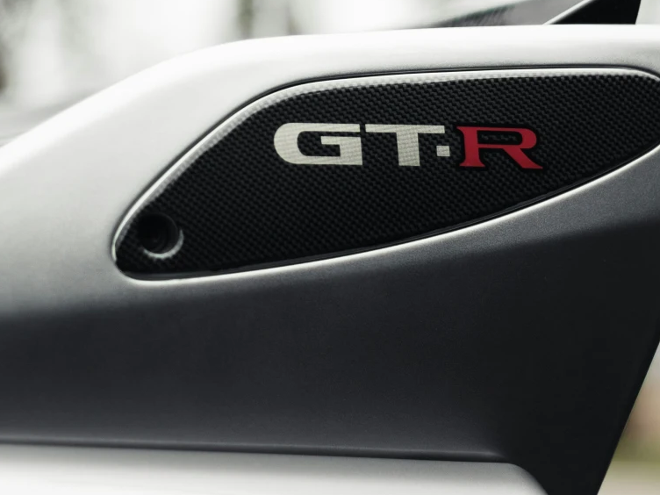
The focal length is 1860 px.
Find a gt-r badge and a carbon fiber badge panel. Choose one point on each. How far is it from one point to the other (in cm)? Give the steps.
Gt-r badge: at (405, 140), depth ≈ 52.4 cm
Carbon fiber badge panel: at (386, 165), depth ≈ 52.4 cm
Offset across the image ≈ 0.9 cm
Depth offset = 52.4 - 52.4 = 0.0 cm
Total distance = sqrt(offset across the image^2 + depth offset^2) = sqrt(0.9^2 + 0.0^2) = 0.9 cm
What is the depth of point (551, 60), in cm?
53.2
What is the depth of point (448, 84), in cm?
52.9
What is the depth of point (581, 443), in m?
0.52
